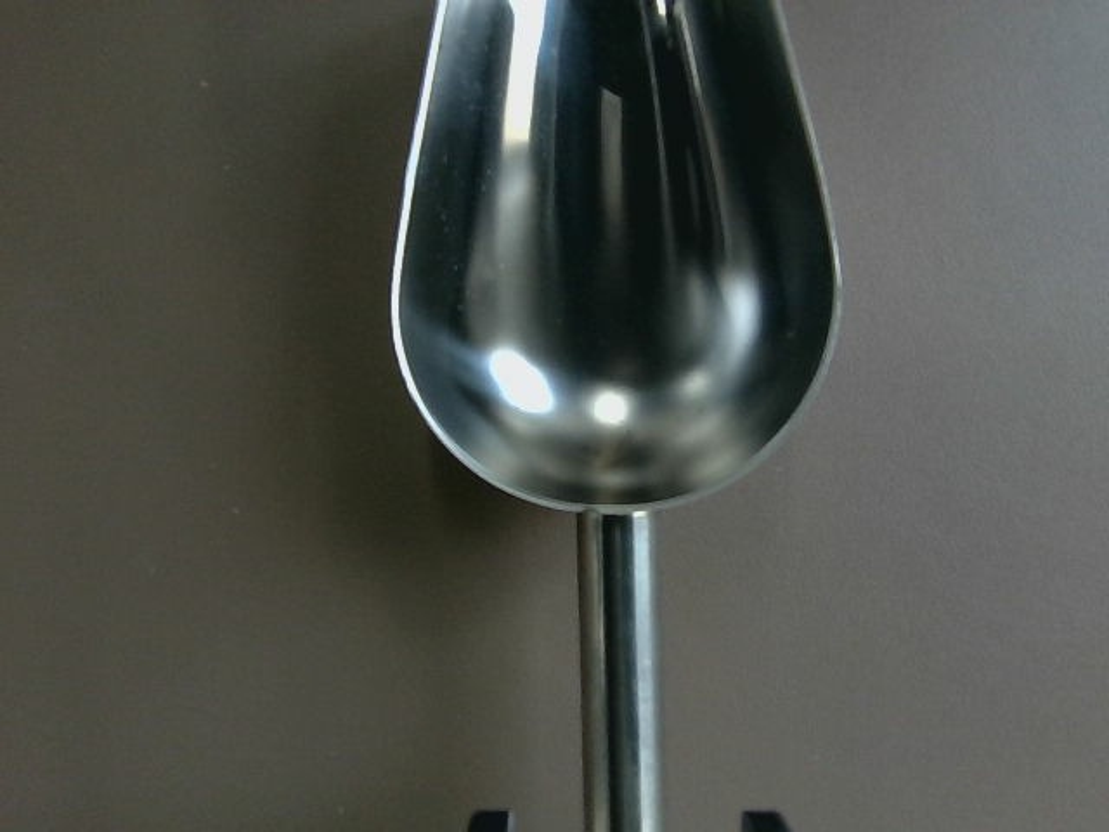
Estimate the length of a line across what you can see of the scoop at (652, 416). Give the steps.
True size ≈ 8.6 cm
Edge pixels: (423, 416), (794, 416)
Size in pixels = 794 - 423 = 371 px
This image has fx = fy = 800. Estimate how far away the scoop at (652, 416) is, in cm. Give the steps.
Depth = focal length · true size / size in pixels = 800 · 8.6 / 371 = 18.5 cm
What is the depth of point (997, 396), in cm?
21.3
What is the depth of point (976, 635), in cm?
21.2
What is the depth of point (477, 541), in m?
0.216
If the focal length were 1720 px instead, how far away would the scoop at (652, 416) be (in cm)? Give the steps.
Depth = focal length · true size / size in pixels = 1720 · 8.6 / 371 = 39.9 cm
